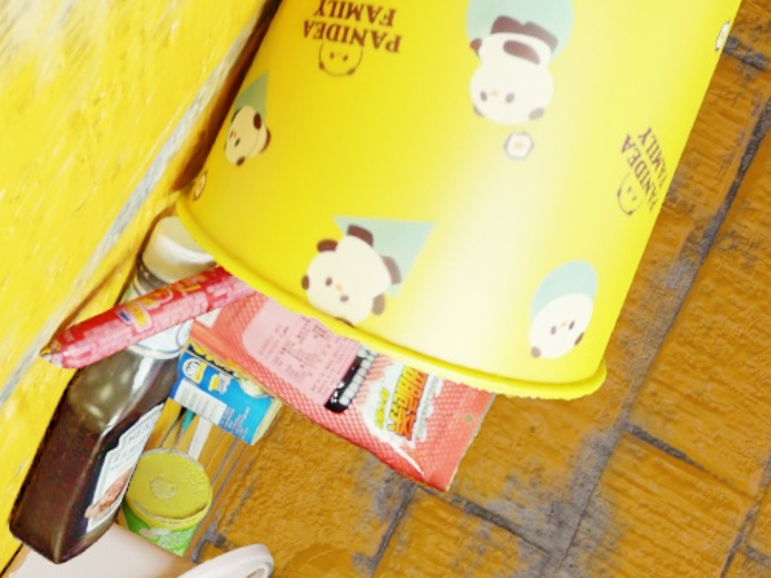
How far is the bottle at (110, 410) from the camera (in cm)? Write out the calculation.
Edges: (187, 232), (45, 557)
Actual span ≈ 18.3 cm
Span in pixels = √((187 − 45)² + (557 − 232)²) = 355 px
Focal length ≈ 1410 px
Depth = focal length × actual span / span in pixels = 1410 × 18.3 / 355 = 72.7 cm
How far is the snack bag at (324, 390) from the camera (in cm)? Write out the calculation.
Edges: (199, 318), (470, 444)
Actual span ≈ 19.2 cm
Span in pixels = √((470 − 199)² + (444 − 318)²) = 299 px
Depth = focal length × actual span / span in pixels = 1410 × 19.2 / 299 = 90.5 cm
